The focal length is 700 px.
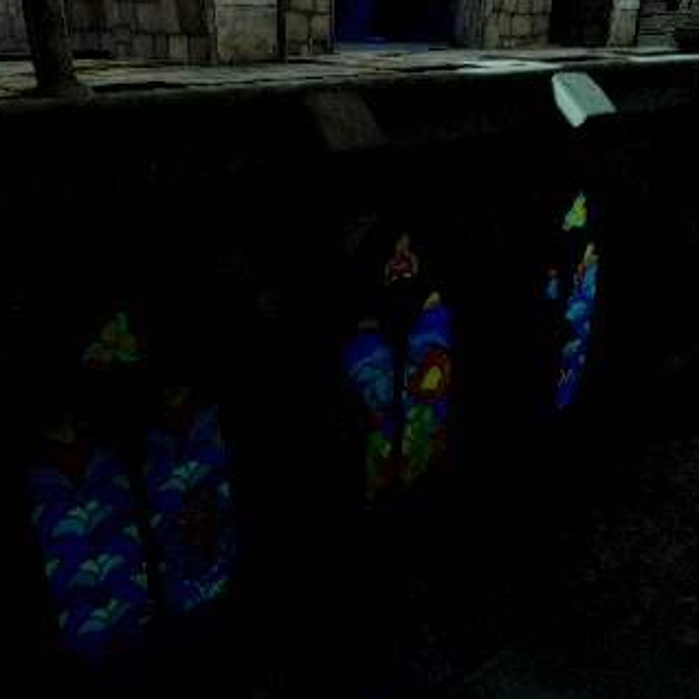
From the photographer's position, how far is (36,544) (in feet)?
18.8

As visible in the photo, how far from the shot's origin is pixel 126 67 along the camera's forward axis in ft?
21.8

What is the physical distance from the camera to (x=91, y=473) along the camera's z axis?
60.4 feet

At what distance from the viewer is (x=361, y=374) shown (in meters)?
30.0

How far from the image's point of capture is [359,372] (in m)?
29.8

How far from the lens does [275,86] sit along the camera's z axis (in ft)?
16.8

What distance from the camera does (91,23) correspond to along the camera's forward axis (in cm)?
848
